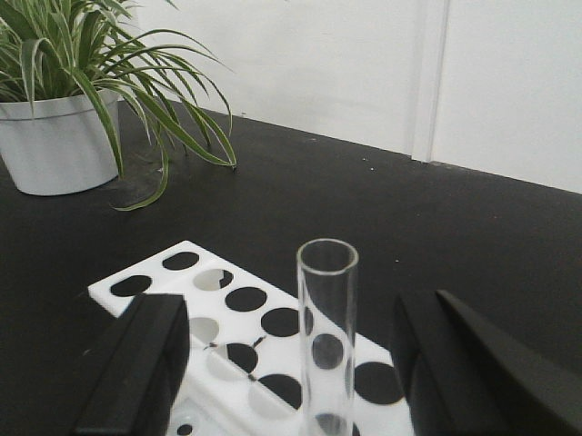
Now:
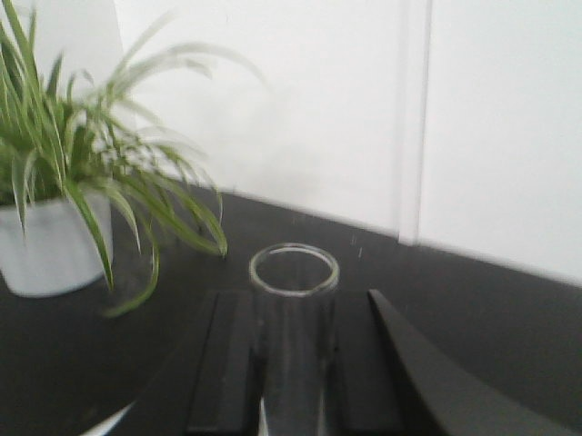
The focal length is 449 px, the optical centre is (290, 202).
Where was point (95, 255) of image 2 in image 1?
[104, 155]
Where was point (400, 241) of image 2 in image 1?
[413, 157]
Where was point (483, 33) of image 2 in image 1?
out of view
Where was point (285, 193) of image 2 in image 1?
[297, 113]
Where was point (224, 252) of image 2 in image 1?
[233, 164]
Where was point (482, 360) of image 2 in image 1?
[494, 257]
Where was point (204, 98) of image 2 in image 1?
[213, 12]
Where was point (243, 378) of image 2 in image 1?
on the gripper
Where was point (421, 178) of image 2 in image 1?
[440, 90]
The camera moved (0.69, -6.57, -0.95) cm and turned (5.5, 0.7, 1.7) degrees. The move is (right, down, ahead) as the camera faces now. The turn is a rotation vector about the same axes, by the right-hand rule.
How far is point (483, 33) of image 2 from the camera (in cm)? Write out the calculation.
Match in image 1: out of view, so can't triangulate
Depth by eye ~ 54.7 cm
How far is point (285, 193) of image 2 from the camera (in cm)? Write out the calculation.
Match in image 1: (297, 113)
Lens distortion: small
Corrected for the turn = (297, 113) rotated by (-5.5, -0.7, -1.7) degrees = (289, 157)
Parallax in y = 157 - 193 = -36 px
Pixels from centre = 157 - 202 = -45 px
Depth = (focal length * move down - pixels from centre * move ahead) / parallax = (449 * (-6.57) - (-45) * (-0.95)) / (-36) = (-2949.93 - 42.75) / (-36) = -2992.68 / (-36) = 83.1 cm
